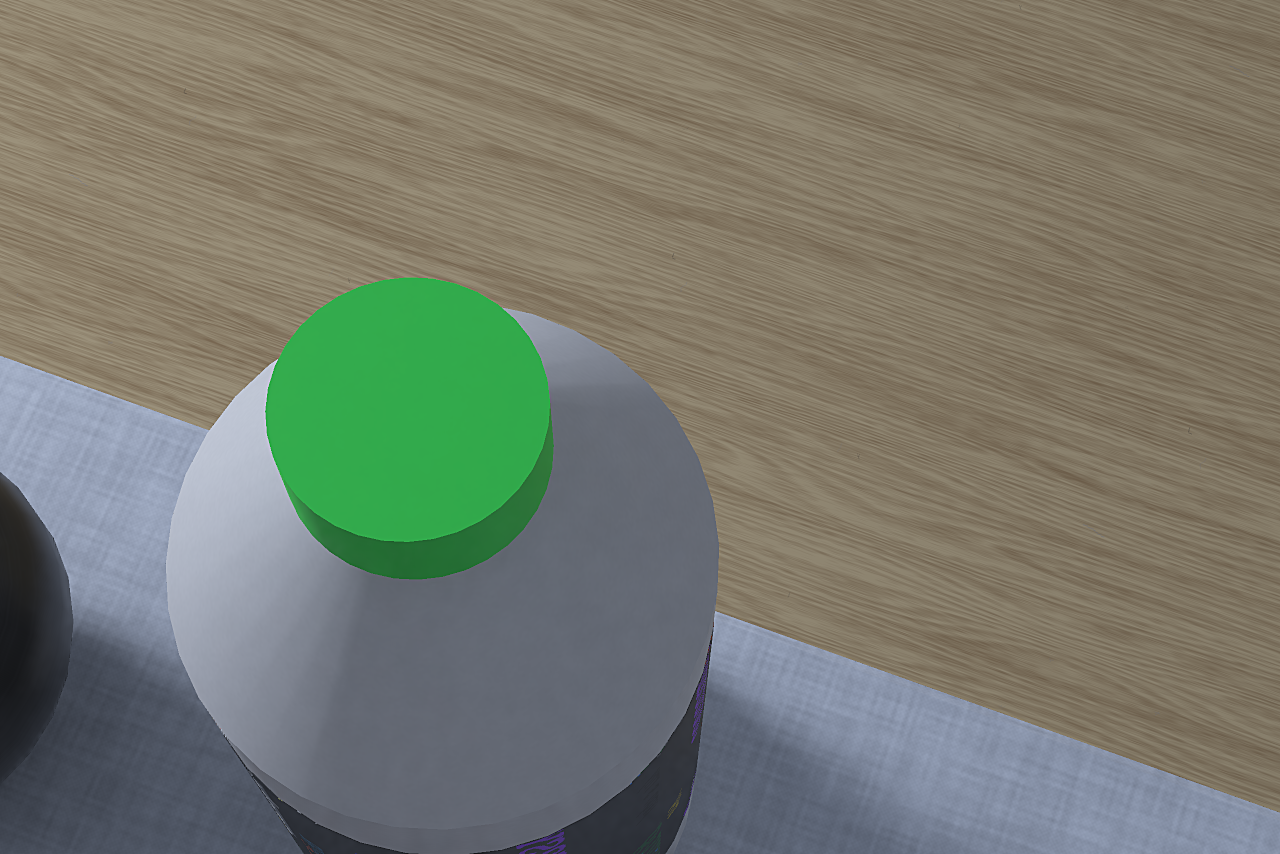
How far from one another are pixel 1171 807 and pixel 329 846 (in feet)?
0.519

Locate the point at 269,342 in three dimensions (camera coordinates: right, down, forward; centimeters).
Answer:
(-20.9, -4.8, 132.3)

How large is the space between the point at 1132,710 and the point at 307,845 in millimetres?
973

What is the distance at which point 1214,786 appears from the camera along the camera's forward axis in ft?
4.048

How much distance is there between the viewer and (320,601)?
0.265 m

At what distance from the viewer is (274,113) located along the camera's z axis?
1.375 meters

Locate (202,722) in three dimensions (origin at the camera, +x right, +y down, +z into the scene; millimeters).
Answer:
(-75, 51, 404)

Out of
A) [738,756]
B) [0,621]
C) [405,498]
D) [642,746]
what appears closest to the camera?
[405,498]

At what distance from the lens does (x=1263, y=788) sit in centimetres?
123.4

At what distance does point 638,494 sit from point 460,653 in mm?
31

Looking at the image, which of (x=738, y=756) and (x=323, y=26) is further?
(x=323, y=26)

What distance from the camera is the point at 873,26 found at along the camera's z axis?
4.588 feet

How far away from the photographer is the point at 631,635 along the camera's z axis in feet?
0.914

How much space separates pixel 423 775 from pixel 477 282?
107.0cm

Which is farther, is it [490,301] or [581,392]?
[581,392]

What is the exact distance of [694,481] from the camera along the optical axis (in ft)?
0.966

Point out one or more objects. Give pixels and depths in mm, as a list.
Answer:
- bottle (451, 584): 260 mm

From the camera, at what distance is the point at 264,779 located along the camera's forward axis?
292mm
